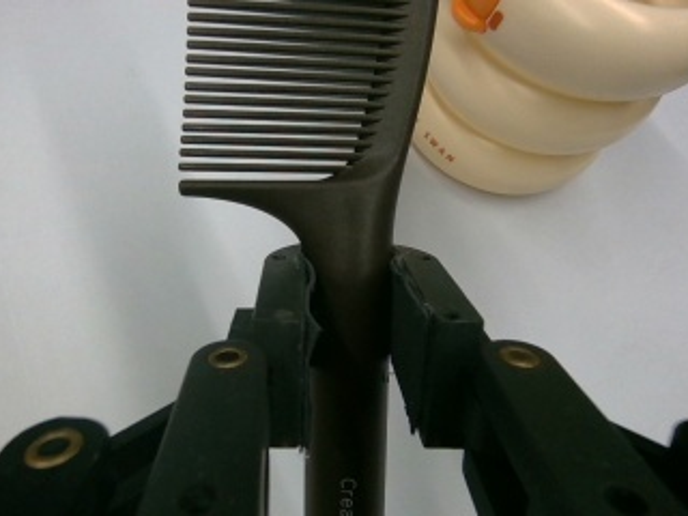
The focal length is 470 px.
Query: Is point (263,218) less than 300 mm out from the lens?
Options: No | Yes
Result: Yes
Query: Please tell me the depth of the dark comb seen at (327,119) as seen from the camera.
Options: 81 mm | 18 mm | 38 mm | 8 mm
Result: 81 mm
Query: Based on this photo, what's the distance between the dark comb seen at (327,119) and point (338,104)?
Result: 3 mm
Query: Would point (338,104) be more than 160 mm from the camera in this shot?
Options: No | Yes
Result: No
